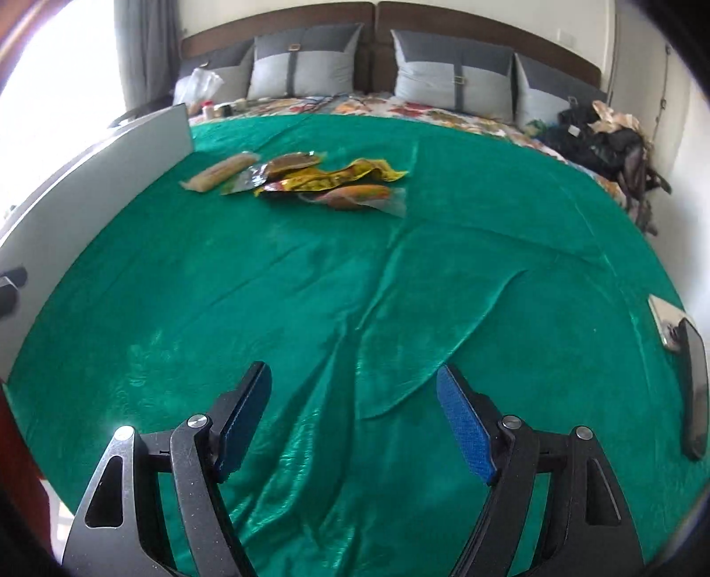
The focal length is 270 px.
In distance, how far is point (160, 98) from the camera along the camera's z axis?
1.121 m

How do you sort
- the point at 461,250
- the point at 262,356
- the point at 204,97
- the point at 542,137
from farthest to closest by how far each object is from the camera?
the point at 204,97
the point at 542,137
the point at 461,250
the point at 262,356

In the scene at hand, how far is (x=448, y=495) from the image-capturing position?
96 mm

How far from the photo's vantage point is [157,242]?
0.217 metres

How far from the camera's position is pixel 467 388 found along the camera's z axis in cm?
9.0

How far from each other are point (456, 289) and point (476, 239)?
66 mm

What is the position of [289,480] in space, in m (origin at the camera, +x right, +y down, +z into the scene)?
(-0.029, 0.086, 0.103)

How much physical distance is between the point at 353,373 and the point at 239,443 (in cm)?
7.7

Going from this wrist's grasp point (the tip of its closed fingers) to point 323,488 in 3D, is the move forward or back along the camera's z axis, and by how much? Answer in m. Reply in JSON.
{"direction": "back", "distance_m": 0.029}

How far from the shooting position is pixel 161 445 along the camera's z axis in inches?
2.30

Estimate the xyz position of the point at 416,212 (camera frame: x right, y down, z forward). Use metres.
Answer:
(0.060, -0.073, 0.238)

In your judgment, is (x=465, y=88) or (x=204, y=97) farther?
(x=204, y=97)

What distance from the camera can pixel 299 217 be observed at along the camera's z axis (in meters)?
0.232

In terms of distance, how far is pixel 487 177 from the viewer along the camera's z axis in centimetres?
30.3

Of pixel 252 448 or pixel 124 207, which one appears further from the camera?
pixel 124 207

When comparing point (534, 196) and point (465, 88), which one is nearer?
point (534, 196)

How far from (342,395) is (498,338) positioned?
0.101 metres

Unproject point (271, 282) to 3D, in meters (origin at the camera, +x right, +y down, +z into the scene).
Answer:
(-0.054, -0.007, 0.181)

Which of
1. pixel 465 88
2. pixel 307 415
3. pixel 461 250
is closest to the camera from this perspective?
pixel 307 415

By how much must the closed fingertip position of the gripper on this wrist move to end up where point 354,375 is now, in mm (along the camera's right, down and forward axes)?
(1, 7, 10)

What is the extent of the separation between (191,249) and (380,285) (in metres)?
0.164

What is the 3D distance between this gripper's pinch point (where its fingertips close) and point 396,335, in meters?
0.038

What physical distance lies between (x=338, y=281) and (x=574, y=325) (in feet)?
0.595

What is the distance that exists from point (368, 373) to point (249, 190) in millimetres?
234

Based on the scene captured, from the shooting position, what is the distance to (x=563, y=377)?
13.0 centimetres

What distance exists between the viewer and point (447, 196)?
0.261 metres

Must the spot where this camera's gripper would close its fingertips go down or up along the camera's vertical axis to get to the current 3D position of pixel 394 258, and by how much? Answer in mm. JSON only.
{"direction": "up", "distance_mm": 62}
